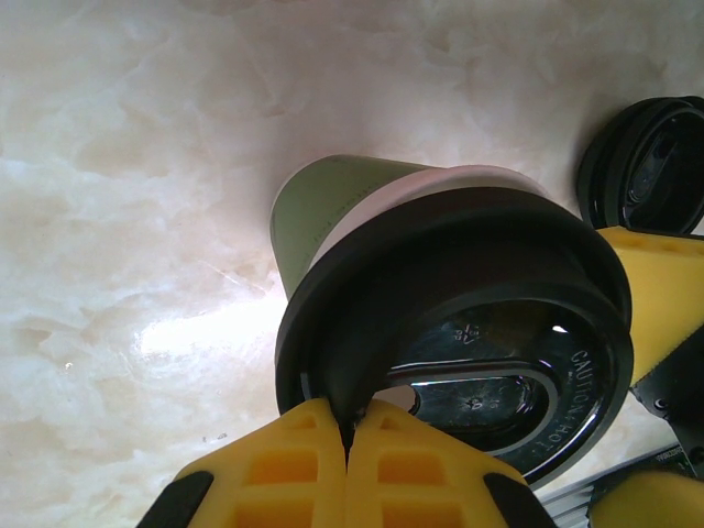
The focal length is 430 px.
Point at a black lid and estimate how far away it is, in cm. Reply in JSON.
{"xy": [465, 294], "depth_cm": 7.6}
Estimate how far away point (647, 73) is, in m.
0.255
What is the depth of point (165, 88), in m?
0.172
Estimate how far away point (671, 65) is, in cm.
25.9
